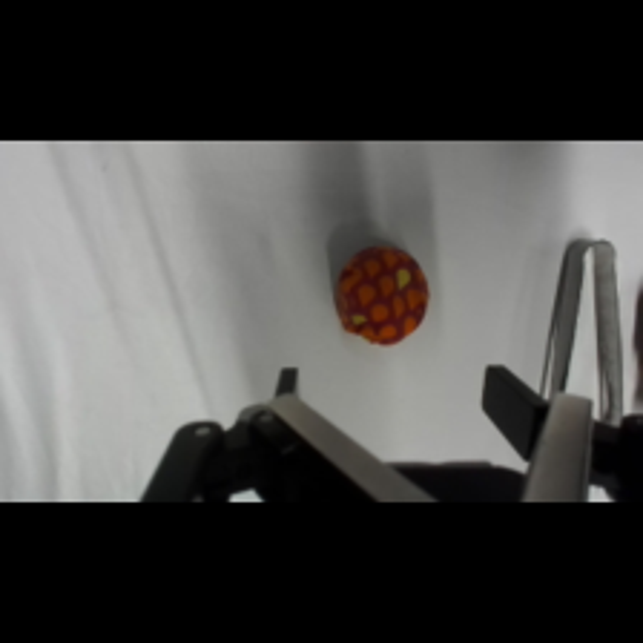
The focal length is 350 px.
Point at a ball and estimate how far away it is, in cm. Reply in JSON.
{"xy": [383, 294], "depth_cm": 21.8}
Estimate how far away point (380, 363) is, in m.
0.284
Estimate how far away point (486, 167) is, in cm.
24.1
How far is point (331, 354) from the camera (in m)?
0.281
